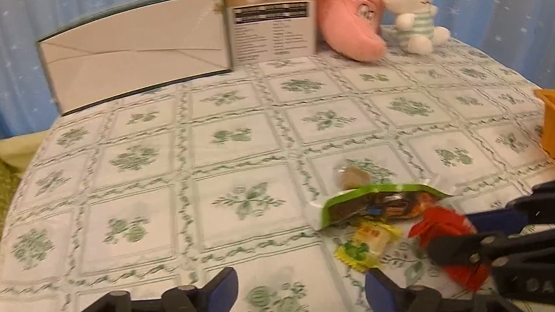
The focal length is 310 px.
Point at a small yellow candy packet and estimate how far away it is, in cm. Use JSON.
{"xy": [362, 253], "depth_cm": 19.6}
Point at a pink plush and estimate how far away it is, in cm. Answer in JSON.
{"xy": [351, 8], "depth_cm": 41.8}
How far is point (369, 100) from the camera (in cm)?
34.8
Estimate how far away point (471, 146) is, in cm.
29.4
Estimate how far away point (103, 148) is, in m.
0.289
